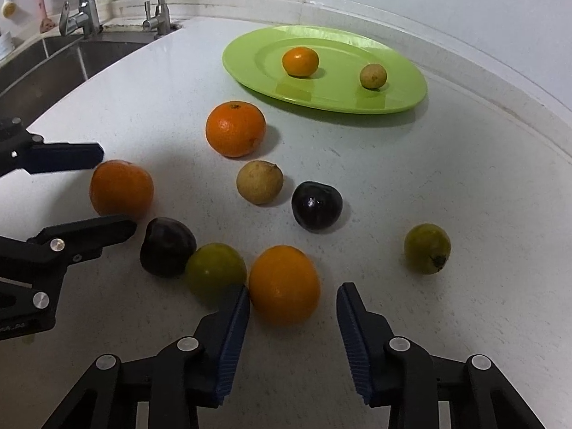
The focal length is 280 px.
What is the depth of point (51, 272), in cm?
8.3
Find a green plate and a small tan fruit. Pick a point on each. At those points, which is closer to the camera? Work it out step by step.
Green plate: at (251, 58), depth ≈ 26.4 cm
Small tan fruit: at (259, 181), depth ≈ 15.4 cm
Depths: 15.4 < 26.4
Closer: small tan fruit
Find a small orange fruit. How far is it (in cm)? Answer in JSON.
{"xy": [284, 280], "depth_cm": 11.4}
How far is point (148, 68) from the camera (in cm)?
27.3
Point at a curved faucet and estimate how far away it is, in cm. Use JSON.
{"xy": [159, 23], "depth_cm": 35.1}
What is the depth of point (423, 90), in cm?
24.3
